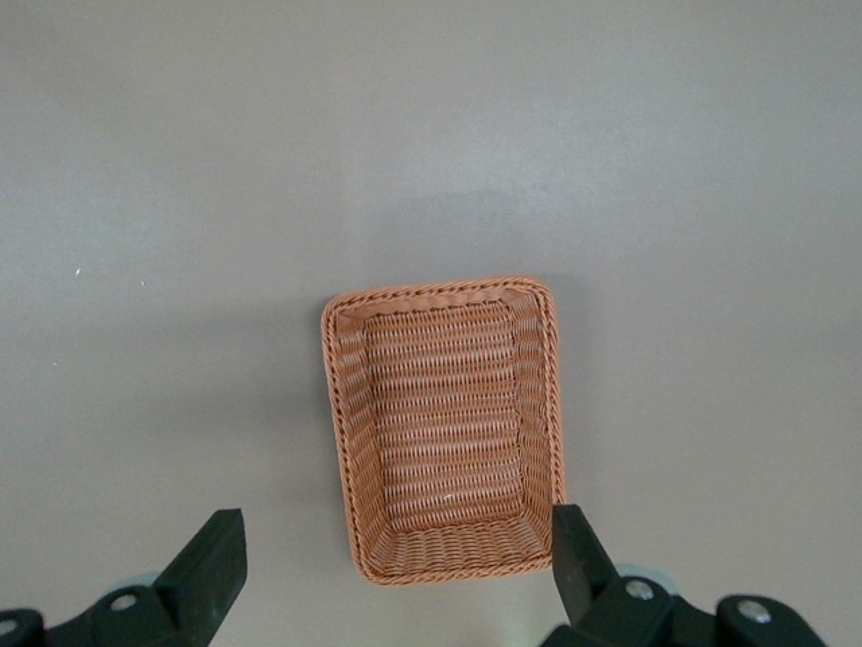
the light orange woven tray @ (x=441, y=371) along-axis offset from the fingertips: 43.9 centimeters.
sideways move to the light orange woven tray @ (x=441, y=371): Right: 2.3 centimeters.
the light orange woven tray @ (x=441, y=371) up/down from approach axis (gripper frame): Down: 4.4 centimeters.
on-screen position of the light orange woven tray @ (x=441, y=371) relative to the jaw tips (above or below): Above.
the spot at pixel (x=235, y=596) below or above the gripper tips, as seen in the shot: Below.
